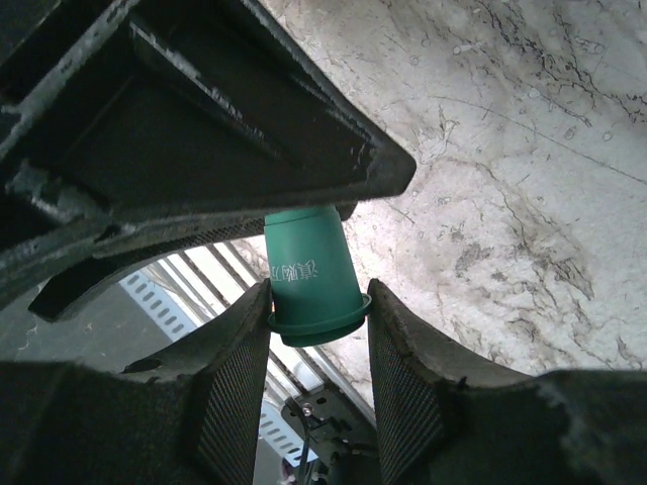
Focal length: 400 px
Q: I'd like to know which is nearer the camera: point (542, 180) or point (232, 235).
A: Point (232, 235)
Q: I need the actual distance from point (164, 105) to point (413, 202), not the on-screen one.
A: 23.1 cm
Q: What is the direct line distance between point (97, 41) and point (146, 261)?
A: 8.5 cm
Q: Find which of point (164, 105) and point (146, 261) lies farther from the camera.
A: Point (146, 261)
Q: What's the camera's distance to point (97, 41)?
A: 7.8 cm
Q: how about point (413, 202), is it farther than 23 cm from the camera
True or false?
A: True
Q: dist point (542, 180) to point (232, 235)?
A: 22.6 cm
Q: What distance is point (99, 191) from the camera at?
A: 8.4 cm
